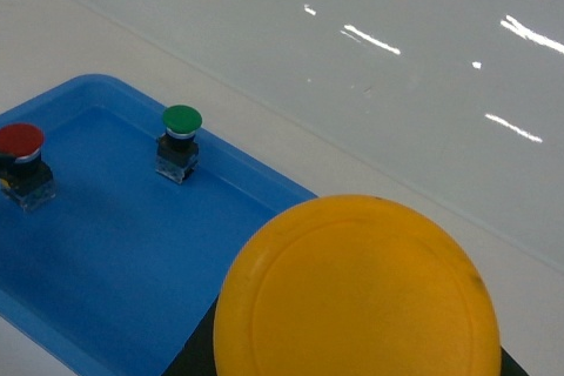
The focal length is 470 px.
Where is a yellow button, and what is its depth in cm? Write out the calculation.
Pixel: (358, 320)
Edge pixels: (215, 314), (495, 314)
Size in the image = 495 - 215 = 280 px
True size ≈ 3.9 cm
Depth = focal length * true size / size in the image = 470 * 3.9 / 280 = 6.5 cm
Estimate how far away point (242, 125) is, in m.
0.58
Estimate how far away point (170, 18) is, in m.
0.66
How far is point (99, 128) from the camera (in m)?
0.51
